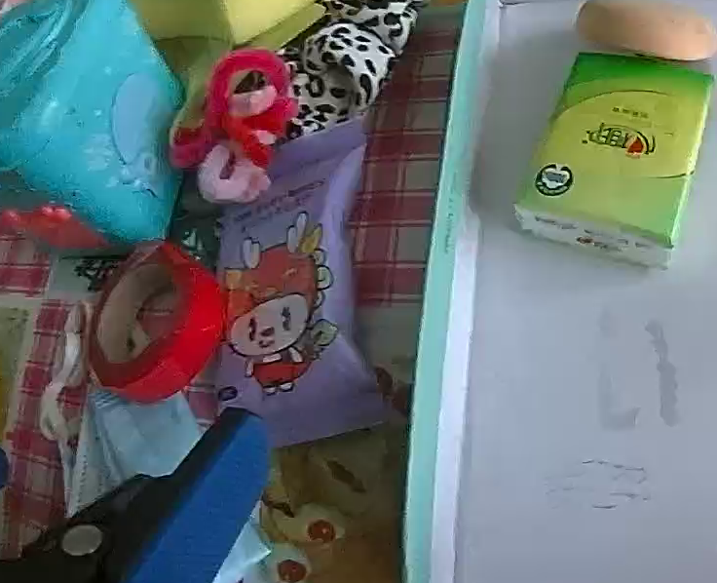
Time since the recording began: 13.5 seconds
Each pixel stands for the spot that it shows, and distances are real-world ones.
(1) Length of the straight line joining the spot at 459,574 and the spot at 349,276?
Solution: 0.090 meters
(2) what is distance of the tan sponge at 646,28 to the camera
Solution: 0.157 meters
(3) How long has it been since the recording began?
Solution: It has been 13.5 seconds since the recording began.
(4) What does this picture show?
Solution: It shows a cluttered tabletop with assorted small household items beside a pale tray holding a green packet and a tan rounded object.
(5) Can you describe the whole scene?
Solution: A table with a red-and-white checked covering is crowded with a teal container, a roll of red tape, a purple packet with a cartoon character, fuzzy pink and red loops and a black-and-white spotted fabric item. On the right, a pale tray with a teal rim holds a green packet and a tan rounded object. A blue and black gripper jaw reaches in from the lower left.
